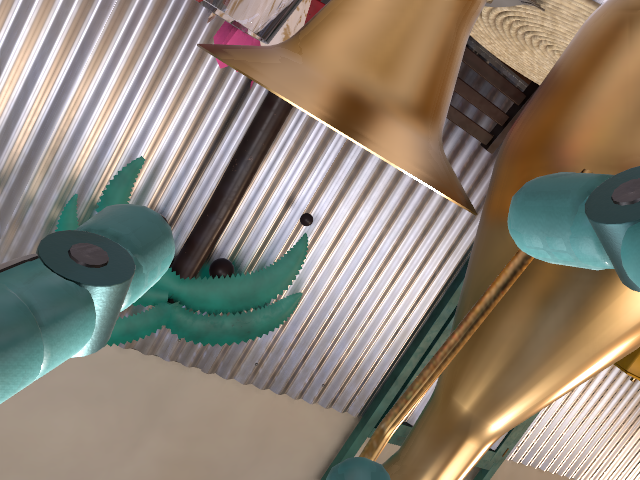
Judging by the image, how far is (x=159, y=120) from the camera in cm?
160.2

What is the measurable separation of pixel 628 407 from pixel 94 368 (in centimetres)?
267.3

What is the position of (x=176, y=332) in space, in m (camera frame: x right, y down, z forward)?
(-0.441, 0.284, 1.768)

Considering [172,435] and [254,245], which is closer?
[254,245]

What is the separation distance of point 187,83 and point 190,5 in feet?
0.665

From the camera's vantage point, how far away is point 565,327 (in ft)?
0.707

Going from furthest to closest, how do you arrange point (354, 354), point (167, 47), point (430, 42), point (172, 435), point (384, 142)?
1. point (354, 354)
2. point (172, 435)
3. point (167, 47)
4. point (430, 42)
5. point (384, 142)

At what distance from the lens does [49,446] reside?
191.0 centimetres

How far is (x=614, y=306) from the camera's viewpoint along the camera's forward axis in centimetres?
20.8

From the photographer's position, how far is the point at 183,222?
1.759m

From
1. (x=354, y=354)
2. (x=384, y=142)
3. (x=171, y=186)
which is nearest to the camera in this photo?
(x=384, y=142)

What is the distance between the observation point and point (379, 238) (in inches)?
79.87

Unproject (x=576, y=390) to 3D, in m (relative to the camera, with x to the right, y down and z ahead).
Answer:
(1.254, 0.736, 2.811)

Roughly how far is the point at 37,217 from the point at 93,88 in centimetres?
39.3

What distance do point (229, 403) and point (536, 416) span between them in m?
1.483

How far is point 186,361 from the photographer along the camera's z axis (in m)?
1.951

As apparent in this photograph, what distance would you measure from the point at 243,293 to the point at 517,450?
1824 mm

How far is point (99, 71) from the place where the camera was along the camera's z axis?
59.68 inches

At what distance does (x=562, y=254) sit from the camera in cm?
11.3

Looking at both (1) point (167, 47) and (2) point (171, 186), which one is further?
(2) point (171, 186)

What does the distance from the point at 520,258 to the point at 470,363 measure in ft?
0.205

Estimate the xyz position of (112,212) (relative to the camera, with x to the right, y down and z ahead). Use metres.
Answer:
(-0.043, -0.006, 0.119)

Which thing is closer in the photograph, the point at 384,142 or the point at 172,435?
the point at 384,142
